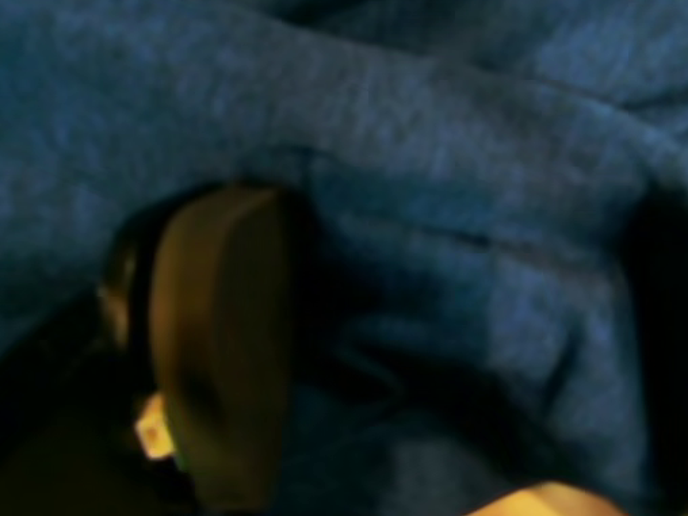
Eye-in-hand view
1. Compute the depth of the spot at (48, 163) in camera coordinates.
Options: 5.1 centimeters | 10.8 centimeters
10.8 centimeters
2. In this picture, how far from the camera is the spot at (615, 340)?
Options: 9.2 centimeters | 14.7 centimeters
9.2 centimeters
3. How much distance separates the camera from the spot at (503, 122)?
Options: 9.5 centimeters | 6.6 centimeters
9.5 centimeters
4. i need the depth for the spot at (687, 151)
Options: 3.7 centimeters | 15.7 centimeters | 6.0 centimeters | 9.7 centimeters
9.7 centimeters
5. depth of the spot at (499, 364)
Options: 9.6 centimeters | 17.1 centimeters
9.6 centimeters
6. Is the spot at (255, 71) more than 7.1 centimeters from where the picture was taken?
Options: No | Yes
Yes
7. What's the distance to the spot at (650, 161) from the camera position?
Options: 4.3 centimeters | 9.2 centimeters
9.2 centimeters
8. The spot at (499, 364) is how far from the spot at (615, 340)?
1.6 centimeters
